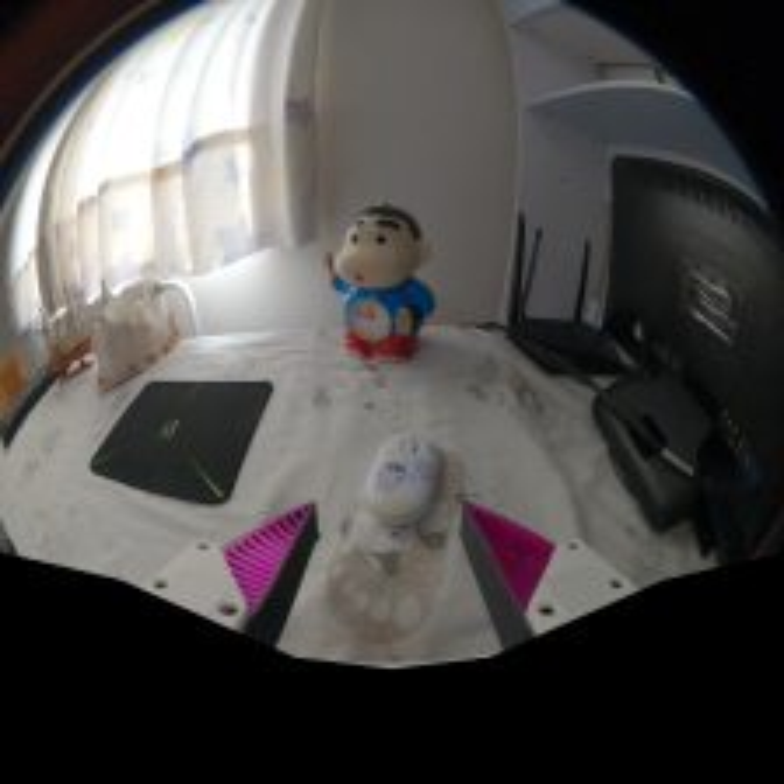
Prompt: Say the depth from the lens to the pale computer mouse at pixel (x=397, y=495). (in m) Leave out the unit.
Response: 0.244

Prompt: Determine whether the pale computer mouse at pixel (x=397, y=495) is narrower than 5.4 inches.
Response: Yes

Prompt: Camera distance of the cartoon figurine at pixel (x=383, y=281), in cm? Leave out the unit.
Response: 36.9

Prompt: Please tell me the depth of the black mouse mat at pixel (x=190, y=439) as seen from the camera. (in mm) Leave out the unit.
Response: 307

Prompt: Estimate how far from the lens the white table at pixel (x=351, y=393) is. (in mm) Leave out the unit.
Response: 388

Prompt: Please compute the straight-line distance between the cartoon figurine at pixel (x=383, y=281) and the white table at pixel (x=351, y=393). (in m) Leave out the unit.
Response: 0.148

